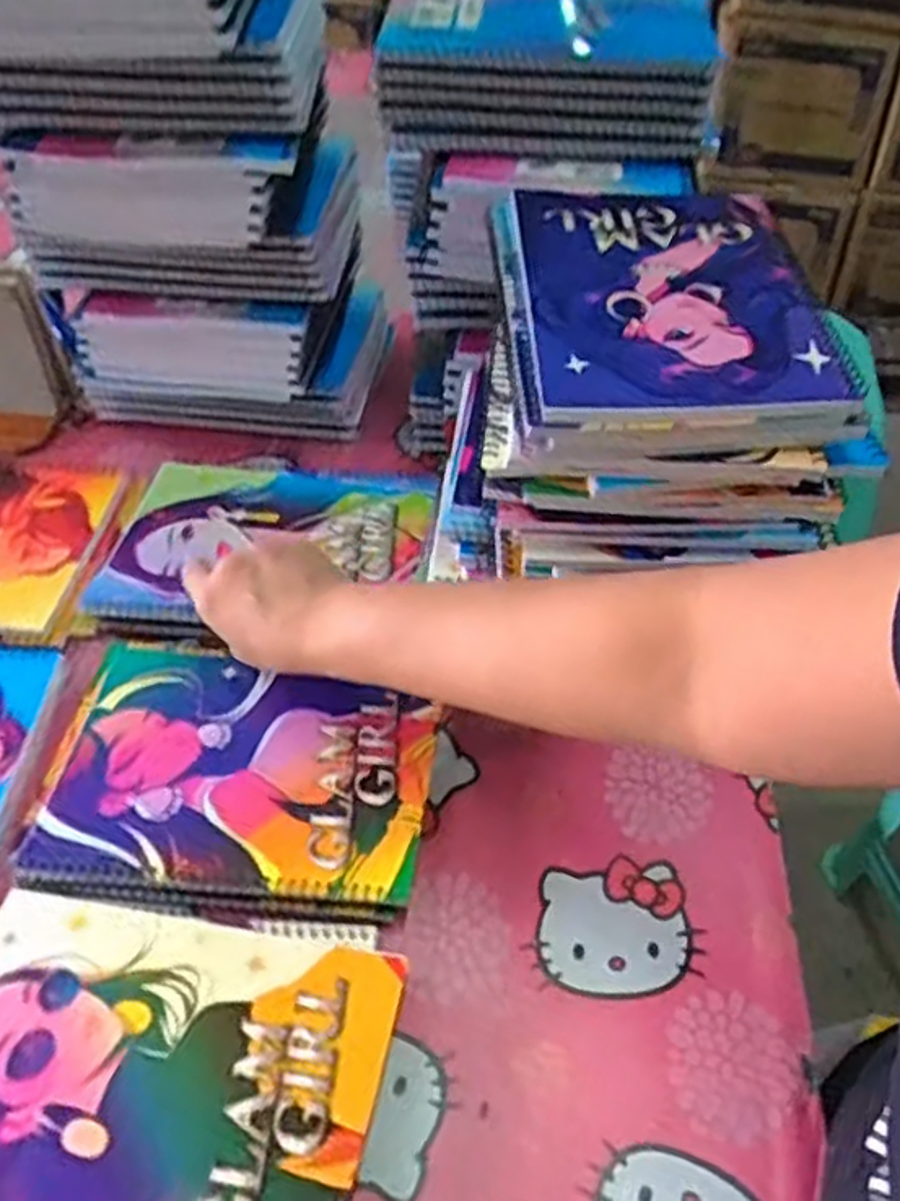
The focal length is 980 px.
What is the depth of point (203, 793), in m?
0.536
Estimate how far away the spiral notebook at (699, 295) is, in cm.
50.1
